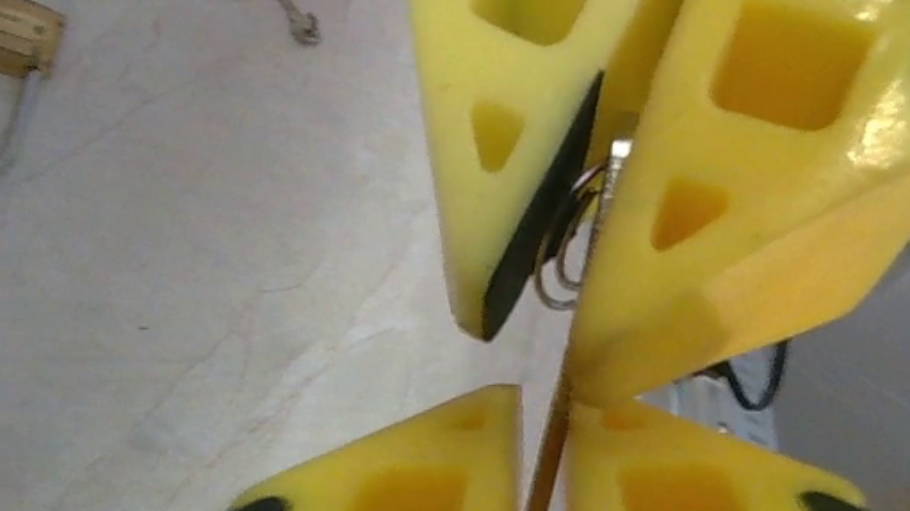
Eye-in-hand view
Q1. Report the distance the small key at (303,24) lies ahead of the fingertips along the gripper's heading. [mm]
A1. 275 millimetres

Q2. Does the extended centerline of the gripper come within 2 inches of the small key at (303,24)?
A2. Nope

